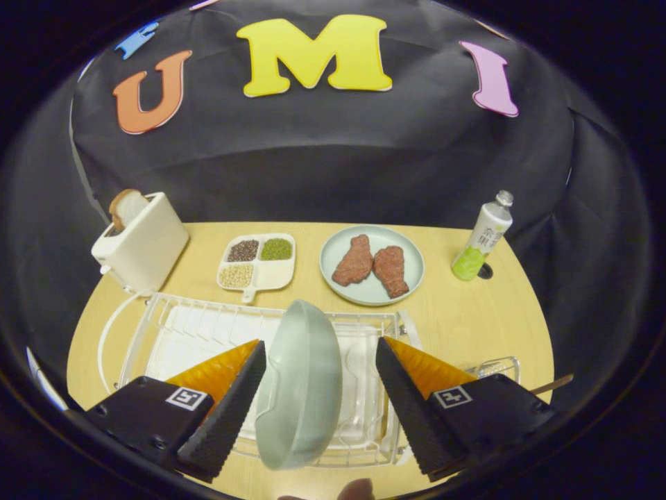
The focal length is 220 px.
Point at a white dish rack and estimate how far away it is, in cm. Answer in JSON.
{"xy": [191, 328], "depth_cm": 32.6}
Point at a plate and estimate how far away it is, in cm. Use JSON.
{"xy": [366, 292], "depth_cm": 39.2}
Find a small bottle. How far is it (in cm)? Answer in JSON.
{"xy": [496, 219], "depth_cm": 27.4}
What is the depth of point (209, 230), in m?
0.565
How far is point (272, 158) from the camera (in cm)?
51.4
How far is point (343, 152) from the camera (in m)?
0.499
